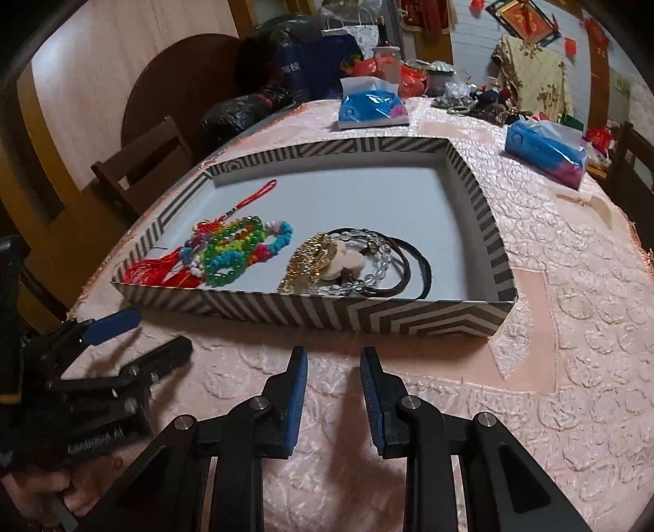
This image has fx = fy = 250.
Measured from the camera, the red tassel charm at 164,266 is 9 inches away.
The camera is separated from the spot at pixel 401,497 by 3 inches.
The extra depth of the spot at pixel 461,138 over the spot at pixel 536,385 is 8 inches.
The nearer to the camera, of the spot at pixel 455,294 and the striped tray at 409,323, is the striped tray at 409,323.
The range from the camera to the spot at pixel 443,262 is 6 inches.
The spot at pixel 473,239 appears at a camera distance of 6 inches.
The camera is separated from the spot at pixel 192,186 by 11 inches.
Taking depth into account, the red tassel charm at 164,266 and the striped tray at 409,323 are 9 inches apart.
